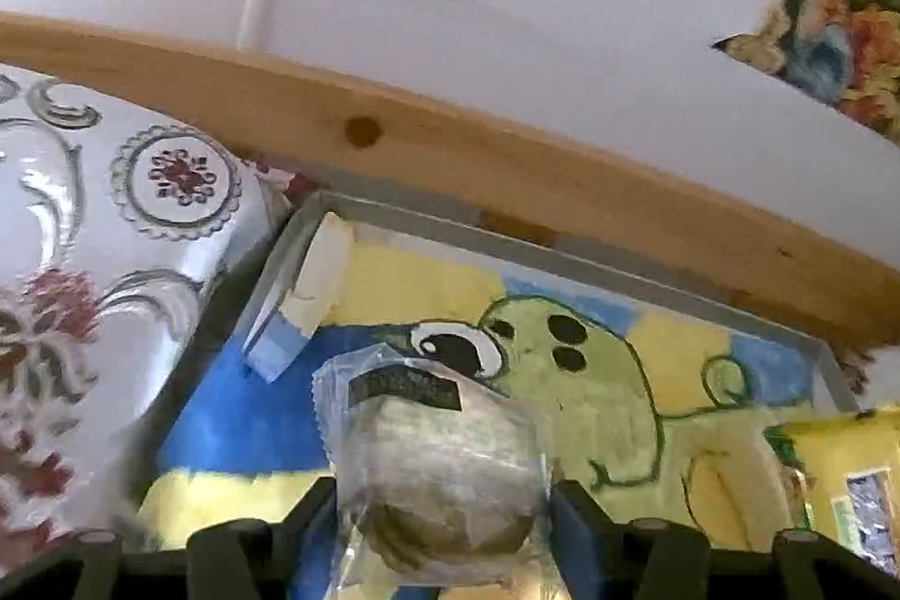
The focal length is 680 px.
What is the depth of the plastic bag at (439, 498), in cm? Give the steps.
Physical size ≈ 5.2 cm
Opposite edges: (420, 359), (451, 585)
Size in pixels = sqrt((451 - 420)^2 + (585 - 359)^2) = 228 px
Depth = focal length * physical size / size in pixels = 680 * 5.2 / 228 = 15.5 cm
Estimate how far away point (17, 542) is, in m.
0.199
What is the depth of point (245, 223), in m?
0.326
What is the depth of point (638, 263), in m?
0.422
